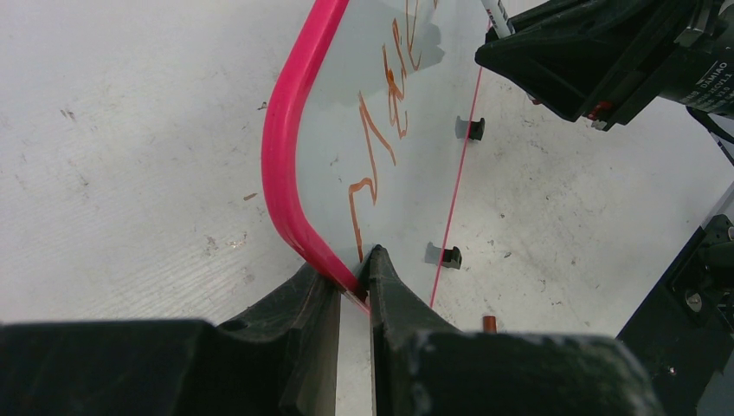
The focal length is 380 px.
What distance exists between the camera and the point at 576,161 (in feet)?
1.62

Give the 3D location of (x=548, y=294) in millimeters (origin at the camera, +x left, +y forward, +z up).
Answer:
(-205, 417, -91)

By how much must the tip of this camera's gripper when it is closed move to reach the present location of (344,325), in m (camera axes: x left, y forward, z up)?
(0.012, 0.179, -0.082)

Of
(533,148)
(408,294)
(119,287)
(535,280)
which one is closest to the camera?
(408,294)

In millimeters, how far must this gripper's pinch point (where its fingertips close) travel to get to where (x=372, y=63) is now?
71

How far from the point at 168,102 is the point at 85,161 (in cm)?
8.2

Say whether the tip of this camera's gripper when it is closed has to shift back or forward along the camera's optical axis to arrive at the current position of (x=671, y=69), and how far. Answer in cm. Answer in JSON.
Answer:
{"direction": "forward", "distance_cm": 3.5}

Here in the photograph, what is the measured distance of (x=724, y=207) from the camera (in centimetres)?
58.1

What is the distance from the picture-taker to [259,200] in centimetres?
33.4

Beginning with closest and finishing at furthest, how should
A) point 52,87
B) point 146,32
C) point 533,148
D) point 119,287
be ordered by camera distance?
point 119,287 → point 52,87 → point 146,32 → point 533,148

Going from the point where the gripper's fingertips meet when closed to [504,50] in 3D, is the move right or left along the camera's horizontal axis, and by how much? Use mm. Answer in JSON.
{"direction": "right", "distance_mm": 96}

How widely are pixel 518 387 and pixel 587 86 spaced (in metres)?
0.25

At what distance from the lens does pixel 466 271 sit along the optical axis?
15.26 inches

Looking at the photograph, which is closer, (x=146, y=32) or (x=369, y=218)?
(x=369, y=218)

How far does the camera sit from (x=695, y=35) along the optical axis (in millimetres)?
163

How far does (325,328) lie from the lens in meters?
0.10

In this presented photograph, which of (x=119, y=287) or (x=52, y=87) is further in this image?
(x=52, y=87)

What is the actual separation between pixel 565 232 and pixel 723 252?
24.0 cm

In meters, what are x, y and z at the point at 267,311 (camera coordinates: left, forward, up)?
(0.021, 0.083, -0.022)

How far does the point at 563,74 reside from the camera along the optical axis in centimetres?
23.1

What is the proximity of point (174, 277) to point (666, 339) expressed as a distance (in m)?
0.56

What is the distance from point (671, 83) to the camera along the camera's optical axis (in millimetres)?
192

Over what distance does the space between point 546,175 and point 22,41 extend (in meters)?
0.54

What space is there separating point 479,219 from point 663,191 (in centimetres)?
33.8

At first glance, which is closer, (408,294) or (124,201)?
(408,294)

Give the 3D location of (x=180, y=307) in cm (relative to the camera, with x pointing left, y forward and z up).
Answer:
(14.3, 28.9, -7.3)

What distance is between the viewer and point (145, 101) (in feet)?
1.06
